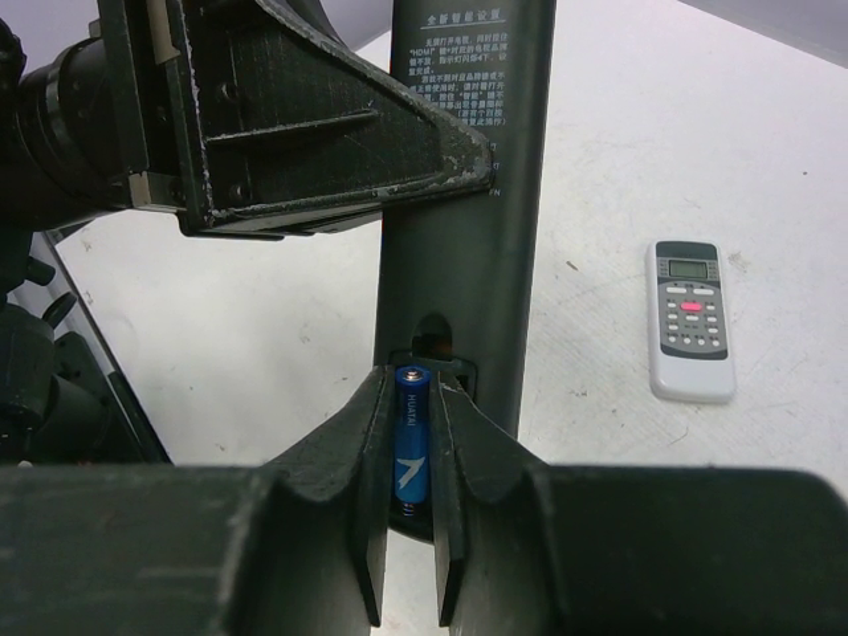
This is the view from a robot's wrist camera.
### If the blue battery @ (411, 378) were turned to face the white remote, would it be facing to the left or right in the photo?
right

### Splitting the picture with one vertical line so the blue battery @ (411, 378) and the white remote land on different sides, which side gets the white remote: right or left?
right

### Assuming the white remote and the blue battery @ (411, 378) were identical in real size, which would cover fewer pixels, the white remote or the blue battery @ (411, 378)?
the white remote

